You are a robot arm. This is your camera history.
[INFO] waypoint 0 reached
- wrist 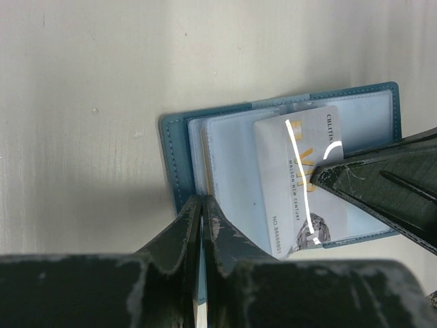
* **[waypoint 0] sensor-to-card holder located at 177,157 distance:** 14.6 centimeters
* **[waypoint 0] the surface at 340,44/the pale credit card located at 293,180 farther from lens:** The surface at 340,44
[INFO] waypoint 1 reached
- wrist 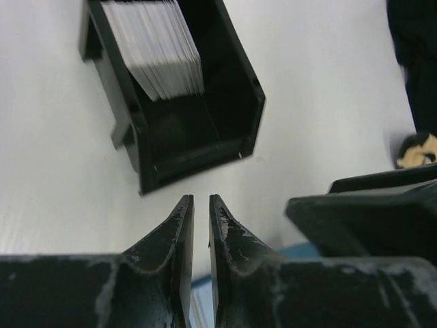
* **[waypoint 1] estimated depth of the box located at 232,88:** 27.6 centimeters
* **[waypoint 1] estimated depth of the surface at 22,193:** 22.2 centimeters
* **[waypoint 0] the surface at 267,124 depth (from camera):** 16.2 centimeters
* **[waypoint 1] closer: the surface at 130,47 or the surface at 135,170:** The surface at 130,47
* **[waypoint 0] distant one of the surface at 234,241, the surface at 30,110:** The surface at 30,110
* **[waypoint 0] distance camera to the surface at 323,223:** 18.4 centimeters
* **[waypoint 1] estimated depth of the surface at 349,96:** 44.6 centimeters
